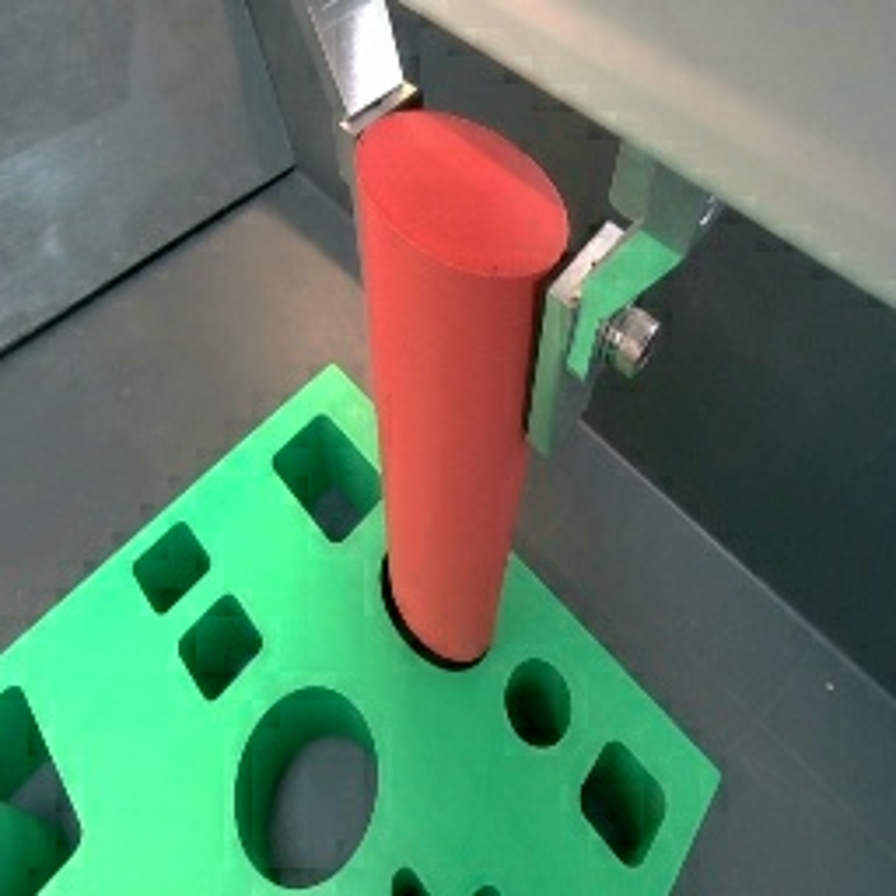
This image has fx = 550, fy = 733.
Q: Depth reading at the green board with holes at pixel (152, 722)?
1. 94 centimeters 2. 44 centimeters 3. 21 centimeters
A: 3.
